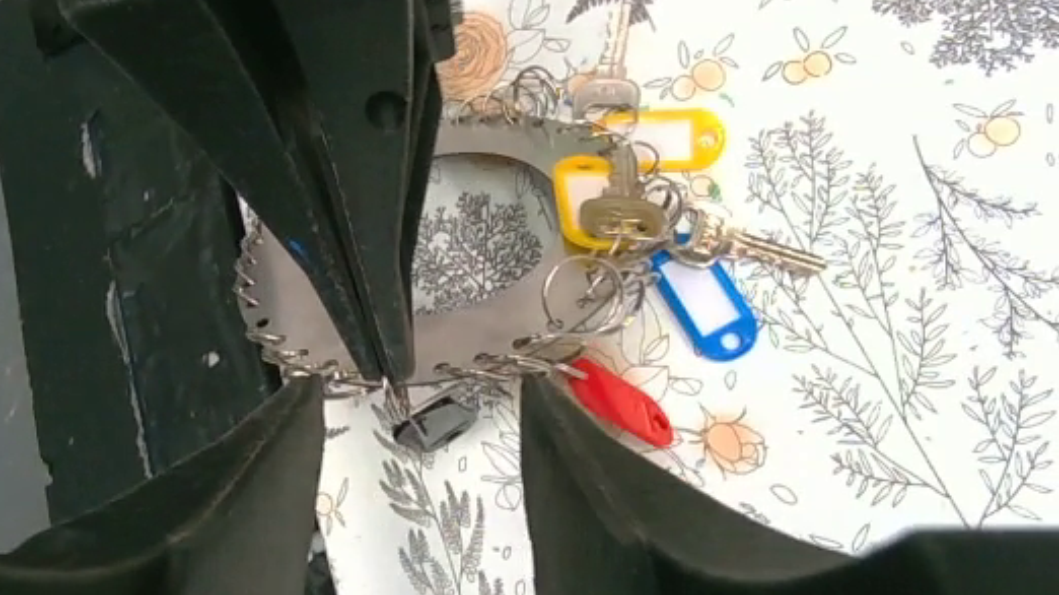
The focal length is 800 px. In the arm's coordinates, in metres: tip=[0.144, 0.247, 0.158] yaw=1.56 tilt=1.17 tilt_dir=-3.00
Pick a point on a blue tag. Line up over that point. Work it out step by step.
Blue tag: pixel (717, 317)
Going straight down, the gripper lands at: (561, 449)
Gap right in the picture ≈ 0.056 m
Gap up in the picture ≈ 0.043 m
Picture right, in the arm's axes = (cos(yaw), sin(yaw)) = (cos(1.56), sin(1.56)) = (0.011, 1.000)
Picture up, in the arm's axes = (-sin(yaw), cos(yaw)) = (-1.000, 0.011)
Move = gap right · picture right + gap up · picture up = 0.056 · (0.011, 1.000) + 0.043 · (-1.000, 0.011) = (-0.042, 0.056) m
New position = tip + move = (0.144, 0.247) + (-0.042, 0.056) = (0.102, 0.303) m
Length of the move = √((-0.042)² + 0.056²) = 0.070 m
Already lined up (within 0.02 m)? 0.070 ≥ 0.02, so no
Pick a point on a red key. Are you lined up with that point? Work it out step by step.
Red key: pixel (603, 392)
Going straight down, the gripper lands at: (561, 449)
Gap right in the picture ≈ 0.018 m
Gap up in the picture ≈ 0.016 m
Picture right, in the arm's axes = (cos(yaw), sin(yaw)) = (cos(1.56), sin(1.56)) = (0.011, 1.000)
Picture up, in the arm's axes = (-sin(yaw), cos(yaw)) = (-1.000, 0.011)
Move = gap right · picture right + gap up · picture up = 0.018 · (0.011, 1.000) + 0.016 · (-1.000, 0.011) = (-0.016, 0.018) m
New position = tip + move = (0.144, 0.247) + (-0.016, 0.018) = (0.128, 0.265) m
Length of the move = √((-0.016)² + 0.018²) = 0.024 m
Lined up (within 0.02 m)? 0.024 ≥ 0.02, so no
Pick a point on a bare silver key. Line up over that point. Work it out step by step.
Bare silver key: pixel (717, 240)
Going straight down, the gripper lands at: (561, 449)
Gap right in the picture ≈ 0.058 m
Gap up in the picture ≈ 0.071 m
Picture right, in the arm's axes = (cos(yaw), sin(yaw)) = (cos(1.56), sin(1.56)) = (0.011, 1.000)
Picture up, in the arm's axes = (-sin(yaw), cos(yaw)) = (-1.000, 0.011)
Move = gap right · picture right + gap up · picture up = 0.058 · (0.011, 1.000) + 0.071 · (-1.000, 0.011) = (-0.070, 0.059) m
New position = tip + move = (0.144, 0.247) + (-0.070, 0.059) = (0.074, 0.306) m
Length of the move = √((-0.070)² + 0.059²) = 0.092 m
Already lined up (within 0.02 m)? 0.092 ≥ 0.02, so no
